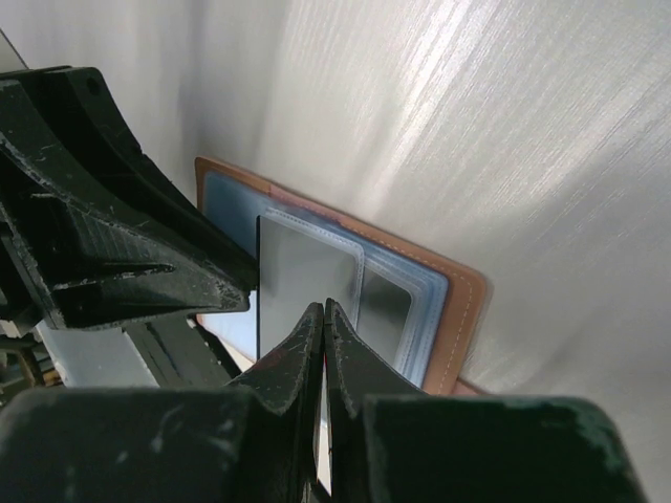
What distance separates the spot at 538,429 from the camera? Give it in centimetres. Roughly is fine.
~3 centimetres
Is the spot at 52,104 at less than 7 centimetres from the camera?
nope
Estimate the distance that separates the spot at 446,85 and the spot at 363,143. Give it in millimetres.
~35 millimetres
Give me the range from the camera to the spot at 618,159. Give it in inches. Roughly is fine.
~4 inches
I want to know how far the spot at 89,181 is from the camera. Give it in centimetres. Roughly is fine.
~16 centimetres
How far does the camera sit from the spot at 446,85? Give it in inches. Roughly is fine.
~5 inches
